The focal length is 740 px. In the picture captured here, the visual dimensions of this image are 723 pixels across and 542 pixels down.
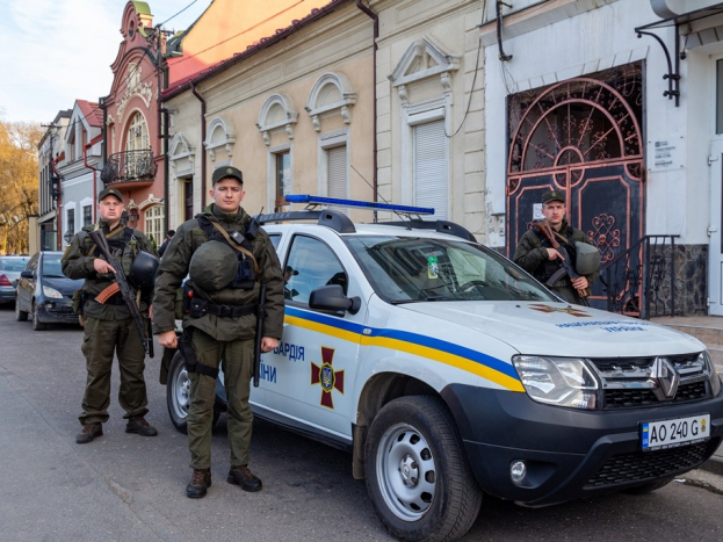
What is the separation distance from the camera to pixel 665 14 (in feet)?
28.6

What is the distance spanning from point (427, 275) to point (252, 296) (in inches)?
44.6

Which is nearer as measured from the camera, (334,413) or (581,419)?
(581,419)

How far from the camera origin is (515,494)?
3.52m

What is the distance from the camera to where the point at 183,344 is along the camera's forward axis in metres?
4.73

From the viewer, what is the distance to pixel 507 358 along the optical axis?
3.53 metres

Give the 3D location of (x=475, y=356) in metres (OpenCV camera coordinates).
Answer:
(0.56, 0.42, 3.64)

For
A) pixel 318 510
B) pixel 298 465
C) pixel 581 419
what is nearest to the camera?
pixel 581 419

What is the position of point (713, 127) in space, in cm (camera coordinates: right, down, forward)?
(440, -180, 923)

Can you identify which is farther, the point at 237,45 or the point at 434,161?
the point at 237,45

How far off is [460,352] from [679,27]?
7124 millimetres

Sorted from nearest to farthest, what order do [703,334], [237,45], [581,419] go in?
1. [581,419]
2. [703,334]
3. [237,45]

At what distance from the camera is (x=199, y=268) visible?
179 inches

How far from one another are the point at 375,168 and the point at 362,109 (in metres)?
1.33

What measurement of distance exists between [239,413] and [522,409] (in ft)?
6.78

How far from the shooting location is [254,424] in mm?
6494

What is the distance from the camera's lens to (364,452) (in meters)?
4.21

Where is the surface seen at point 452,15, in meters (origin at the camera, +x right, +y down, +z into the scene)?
(1.56, -4.40, 12.76)

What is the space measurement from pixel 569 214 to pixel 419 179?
373 cm

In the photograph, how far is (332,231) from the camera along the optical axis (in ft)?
16.3

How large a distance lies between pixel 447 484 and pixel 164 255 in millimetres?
2357

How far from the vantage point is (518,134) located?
11.5 meters

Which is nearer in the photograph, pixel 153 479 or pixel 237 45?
pixel 153 479
